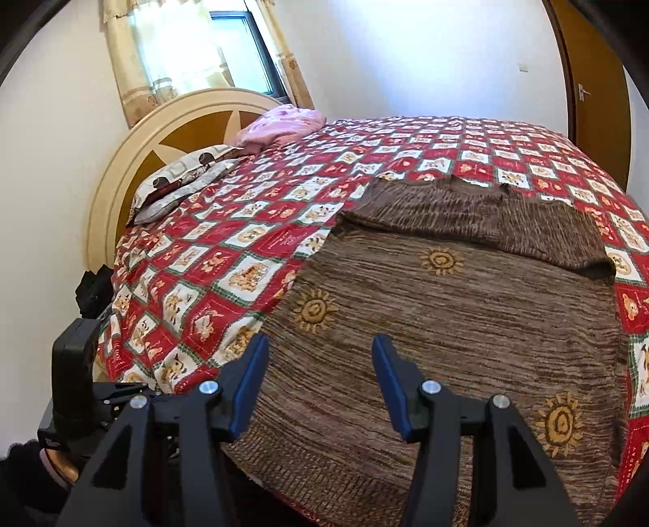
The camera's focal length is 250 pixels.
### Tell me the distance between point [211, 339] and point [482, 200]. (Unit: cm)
40.8cm

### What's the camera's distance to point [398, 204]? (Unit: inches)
13.8in

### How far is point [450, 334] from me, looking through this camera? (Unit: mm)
190mm

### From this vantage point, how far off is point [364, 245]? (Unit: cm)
30.8cm

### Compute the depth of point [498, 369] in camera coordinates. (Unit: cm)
14.9cm

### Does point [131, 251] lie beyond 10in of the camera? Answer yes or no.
Yes

